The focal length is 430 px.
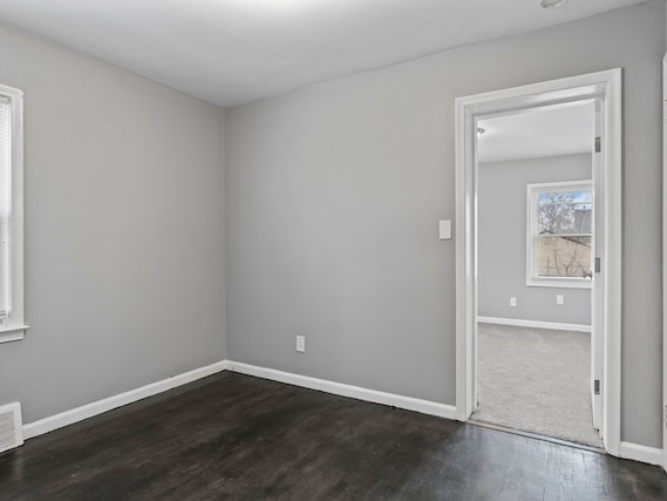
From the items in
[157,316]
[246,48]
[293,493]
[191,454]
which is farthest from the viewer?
[157,316]

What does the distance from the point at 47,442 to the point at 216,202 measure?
85.7 inches

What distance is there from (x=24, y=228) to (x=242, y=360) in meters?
2.03

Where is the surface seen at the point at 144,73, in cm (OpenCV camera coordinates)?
(-140, -131, 321)

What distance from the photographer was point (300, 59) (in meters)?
2.98

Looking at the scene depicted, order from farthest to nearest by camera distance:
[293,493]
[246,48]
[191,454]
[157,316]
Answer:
1. [157,316]
2. [246,48]
3. [191,454]
4. [293,493]

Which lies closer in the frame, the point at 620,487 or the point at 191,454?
the point at 620,487

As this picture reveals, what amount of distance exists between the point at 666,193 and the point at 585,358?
280cm

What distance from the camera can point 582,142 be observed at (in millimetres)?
5139

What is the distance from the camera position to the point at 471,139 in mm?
2866

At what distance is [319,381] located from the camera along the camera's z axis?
3433mm

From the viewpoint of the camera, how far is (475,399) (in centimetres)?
300

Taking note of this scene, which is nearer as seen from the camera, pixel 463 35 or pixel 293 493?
pixel 293 493

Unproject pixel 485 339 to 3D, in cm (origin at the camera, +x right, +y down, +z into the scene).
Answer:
(187, 110, 525)

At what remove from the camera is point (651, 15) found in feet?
7.33

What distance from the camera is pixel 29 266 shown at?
2609mm

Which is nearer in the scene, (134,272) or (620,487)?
(620,487)

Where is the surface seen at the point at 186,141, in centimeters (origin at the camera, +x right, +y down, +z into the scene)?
(-123, -92, 363)

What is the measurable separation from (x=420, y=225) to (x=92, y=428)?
2.50m

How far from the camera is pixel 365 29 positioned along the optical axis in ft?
8.43

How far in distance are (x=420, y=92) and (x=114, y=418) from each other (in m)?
3.03

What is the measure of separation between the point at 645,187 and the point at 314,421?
7.78ft

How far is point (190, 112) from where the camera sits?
3.67 meters
